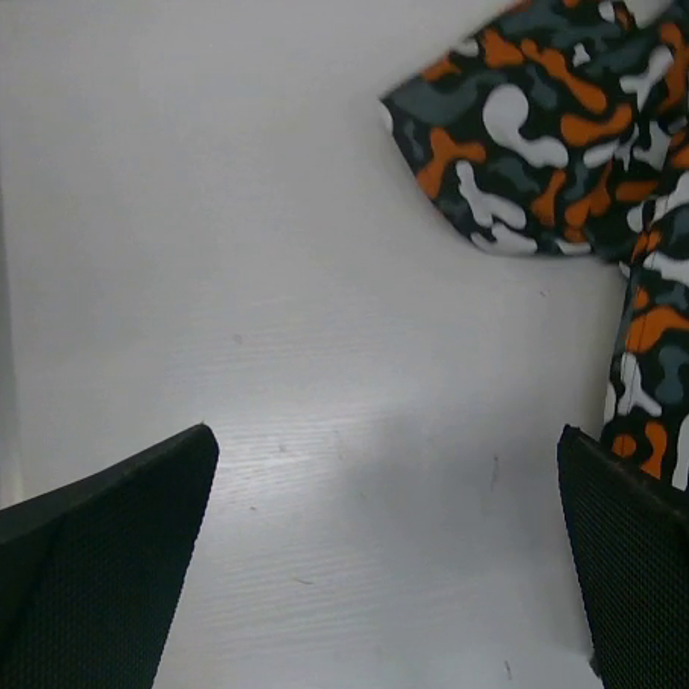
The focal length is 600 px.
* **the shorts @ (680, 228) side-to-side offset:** 17 centimetres right
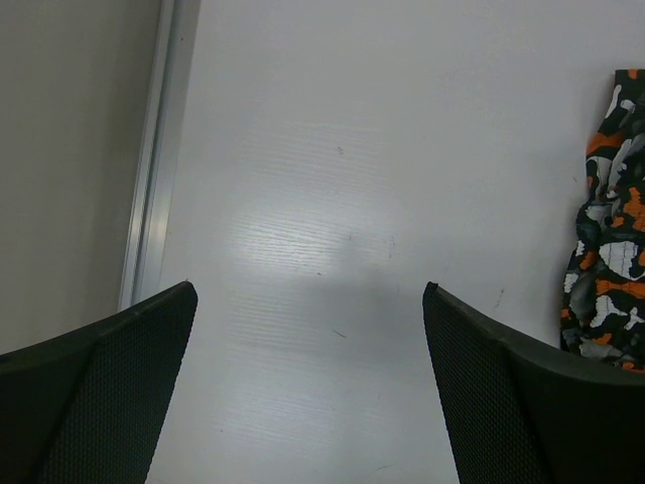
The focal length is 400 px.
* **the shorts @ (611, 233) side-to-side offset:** 24 centimetres right
